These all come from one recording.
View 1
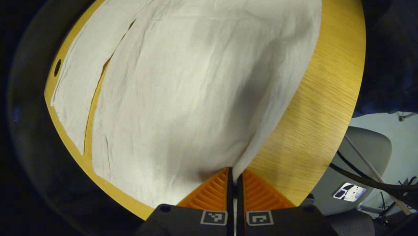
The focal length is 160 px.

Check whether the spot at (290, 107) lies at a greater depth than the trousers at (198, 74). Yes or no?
no
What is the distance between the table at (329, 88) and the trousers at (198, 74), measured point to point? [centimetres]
13.4
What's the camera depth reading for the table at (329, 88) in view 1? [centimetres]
11.6
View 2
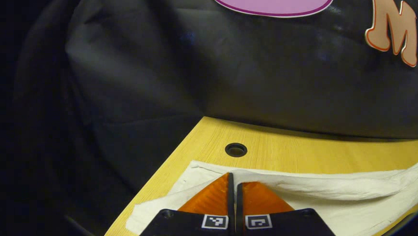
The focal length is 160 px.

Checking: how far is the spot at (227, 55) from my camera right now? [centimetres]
32.7
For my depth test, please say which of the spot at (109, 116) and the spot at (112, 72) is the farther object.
spot at (109, 116)
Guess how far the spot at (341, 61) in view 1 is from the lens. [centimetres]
10.7
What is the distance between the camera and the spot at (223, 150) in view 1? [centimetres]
14.8
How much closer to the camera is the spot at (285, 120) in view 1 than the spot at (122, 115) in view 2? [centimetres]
29.6
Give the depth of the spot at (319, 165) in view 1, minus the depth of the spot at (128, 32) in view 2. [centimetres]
-18.7
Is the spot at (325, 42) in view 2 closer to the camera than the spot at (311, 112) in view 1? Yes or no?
no
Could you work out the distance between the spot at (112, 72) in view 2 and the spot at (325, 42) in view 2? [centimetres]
54.3
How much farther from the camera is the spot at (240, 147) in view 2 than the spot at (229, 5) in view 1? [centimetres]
21.7
